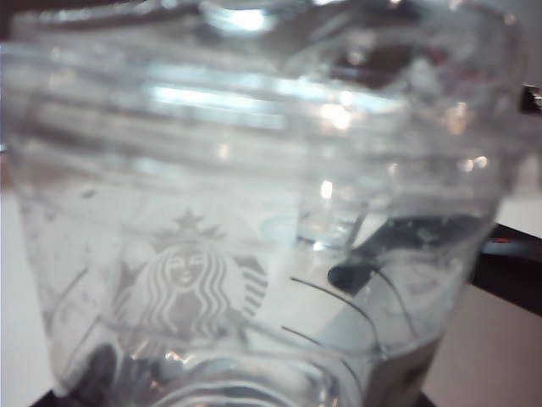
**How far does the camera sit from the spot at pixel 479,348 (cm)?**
That's 27.1 cm.

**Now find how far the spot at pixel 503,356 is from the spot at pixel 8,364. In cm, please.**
That's roughly 31.2 cm.

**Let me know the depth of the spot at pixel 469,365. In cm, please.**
Looks like 25.3 cm.

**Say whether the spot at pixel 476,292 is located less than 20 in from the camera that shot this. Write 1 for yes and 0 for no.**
1

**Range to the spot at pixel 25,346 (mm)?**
I'd say 225 mm.

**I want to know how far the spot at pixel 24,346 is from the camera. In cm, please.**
I'd estimate 22.5 cm.

